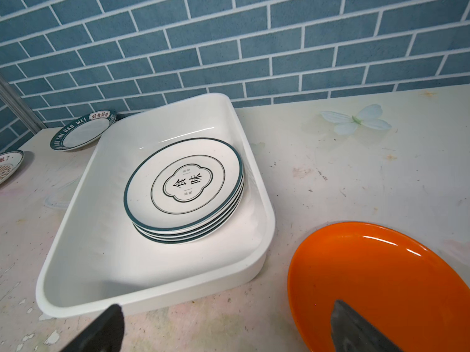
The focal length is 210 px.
From where the picture was taken, the orange plate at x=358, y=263 is about 22.5 centimetres away.
To center on the orange plate, the arm must translate right.
